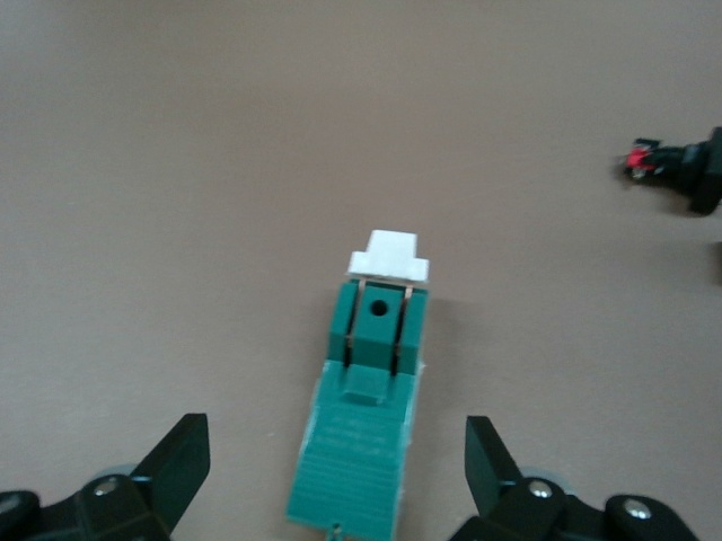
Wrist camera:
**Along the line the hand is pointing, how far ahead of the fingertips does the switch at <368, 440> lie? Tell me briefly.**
The along-axis distance from the fingertips to the switch at <368, 440> works out to 1.9 cm.

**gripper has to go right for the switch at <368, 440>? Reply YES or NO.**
YES

